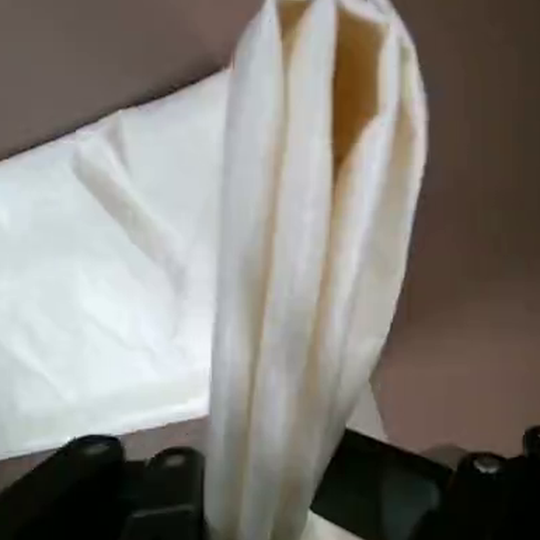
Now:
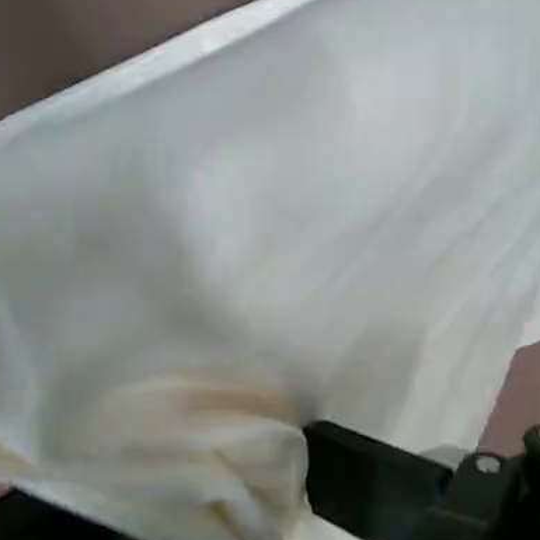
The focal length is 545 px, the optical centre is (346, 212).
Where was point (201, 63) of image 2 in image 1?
out of view
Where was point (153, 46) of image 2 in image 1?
out of view
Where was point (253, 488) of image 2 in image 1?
on the gripper
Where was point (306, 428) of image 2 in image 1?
on the gripper
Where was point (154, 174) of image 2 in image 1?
out of view
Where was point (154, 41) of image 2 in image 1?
out of view
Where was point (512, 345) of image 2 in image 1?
hidden
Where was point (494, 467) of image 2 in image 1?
on the gripper
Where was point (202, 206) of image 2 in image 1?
out of view
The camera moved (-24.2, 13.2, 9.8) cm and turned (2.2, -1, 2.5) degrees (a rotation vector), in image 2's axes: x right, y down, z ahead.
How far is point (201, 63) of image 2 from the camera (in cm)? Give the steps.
Same point in image 1: out of view, so can't triangulate
Depth by eye ≈ 26.6 cm
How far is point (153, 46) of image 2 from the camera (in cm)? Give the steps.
Same point in image 1: out of view, so can't triangulate
Depth by eye ≈ 33.3 cm
